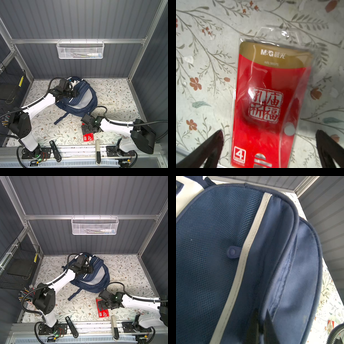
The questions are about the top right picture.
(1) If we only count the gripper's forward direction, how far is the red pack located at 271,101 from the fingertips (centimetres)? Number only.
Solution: 2.0
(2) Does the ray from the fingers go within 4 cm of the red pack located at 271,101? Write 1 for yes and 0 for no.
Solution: 1
